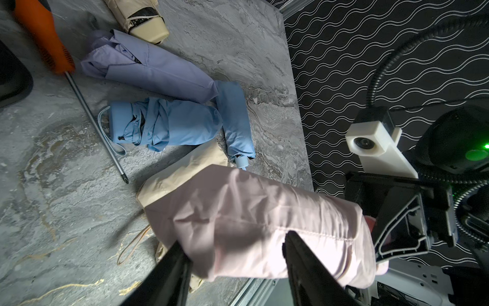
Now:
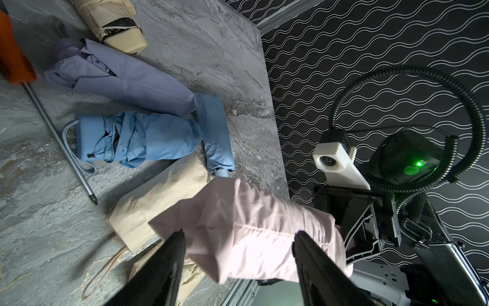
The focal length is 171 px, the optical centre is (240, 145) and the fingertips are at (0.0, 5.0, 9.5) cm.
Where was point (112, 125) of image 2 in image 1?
[139, 110]
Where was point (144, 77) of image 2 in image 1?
[166, 65]
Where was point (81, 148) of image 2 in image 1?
[113, 131]
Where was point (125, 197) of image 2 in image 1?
[151, 178]
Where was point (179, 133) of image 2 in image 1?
[200, 119]
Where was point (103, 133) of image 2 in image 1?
[131, 117]
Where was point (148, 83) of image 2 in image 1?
[170, 70]
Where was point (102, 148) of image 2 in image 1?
[131, 131]
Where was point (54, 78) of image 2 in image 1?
[89, 67]
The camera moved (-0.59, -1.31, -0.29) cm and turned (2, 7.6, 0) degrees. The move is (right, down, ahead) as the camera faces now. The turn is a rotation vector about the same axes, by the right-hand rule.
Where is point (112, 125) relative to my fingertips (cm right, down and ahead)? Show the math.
Match in image 1: (139, 110)
Lens distortion: small, but non-square pixels can throw off triangulation
Estimated depth ≈ 21.6 cm
Right of the camera ≈ -16.1 cm
Down from the camera ≈ -2.3 cm
From the fingertips = (right, down, depth) - fingertips = (-16.1, -2.3, 21.6) - (0.0, 5.0, 9.5) = (-16.1, -7.3, 12.1) cm
If I closed now, would that point be between the fingertips? no
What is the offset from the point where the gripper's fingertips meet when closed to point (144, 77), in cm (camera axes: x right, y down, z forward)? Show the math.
Match in image 1: (166, 65)
Lens distortion: small
Without the rotation = (166, 65) rotated by (-2, -7.6, 0) degrees = (139, 67)
Disparity in y = 67 - 77 = -10 px
Pixels from centre = 67 - 145 = -78 px
Depth = (focal length · move down - pixels from centre · move ahead) / disparity = (171 · (-1.31) - (-78) · (-0.29)) / (-10) = (-224.01 - 22.62) / (-10) = -246.63 / (-10) = 24.7 cm
Right of the camera ≈ -13.9 cm
Down from the camera ≈ -9.1 cm
From the fingertips = (right, down, depth) - fingertips = (-13.9, -9.1, 24.7) - (0.0, 5.0, 9.5) = (-13.9, -14.1, 15.2) cm
If I closed now, would that point be between the fingertips? no
